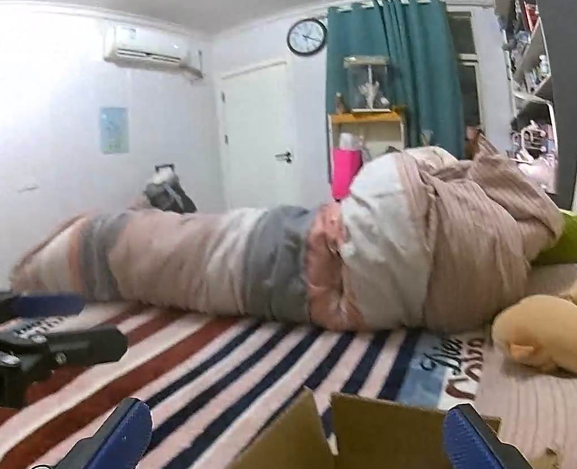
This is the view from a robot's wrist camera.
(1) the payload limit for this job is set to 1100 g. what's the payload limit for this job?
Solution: 1100 g
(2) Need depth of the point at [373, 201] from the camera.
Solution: 0.644 m.
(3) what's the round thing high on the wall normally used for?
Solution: telling the time
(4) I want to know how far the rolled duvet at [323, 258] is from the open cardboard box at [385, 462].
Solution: 0.506 m.
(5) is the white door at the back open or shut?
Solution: shut
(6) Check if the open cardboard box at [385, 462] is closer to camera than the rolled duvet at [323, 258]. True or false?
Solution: True.
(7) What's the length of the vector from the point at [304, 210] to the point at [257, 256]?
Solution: 0.174 m.
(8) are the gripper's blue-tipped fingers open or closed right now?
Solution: open
